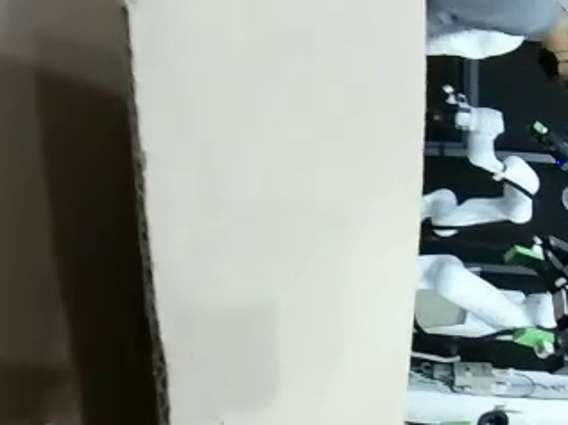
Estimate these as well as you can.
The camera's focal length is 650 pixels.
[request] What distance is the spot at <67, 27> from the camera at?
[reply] 7.0 in
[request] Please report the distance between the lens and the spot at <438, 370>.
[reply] 197.8 in
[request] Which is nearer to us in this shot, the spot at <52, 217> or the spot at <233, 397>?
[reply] The spot at <233, 397>
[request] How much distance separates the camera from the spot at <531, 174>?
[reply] 94.9 in
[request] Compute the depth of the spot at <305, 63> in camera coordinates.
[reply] 5.8 in
